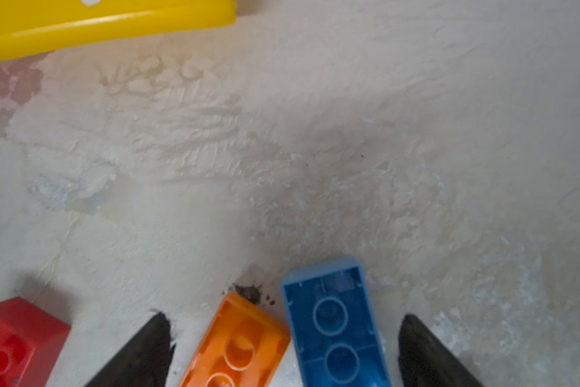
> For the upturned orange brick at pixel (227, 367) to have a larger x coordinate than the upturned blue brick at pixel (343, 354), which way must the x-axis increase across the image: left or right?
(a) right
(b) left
(b)
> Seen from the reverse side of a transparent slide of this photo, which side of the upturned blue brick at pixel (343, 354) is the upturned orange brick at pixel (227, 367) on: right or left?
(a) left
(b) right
(b)
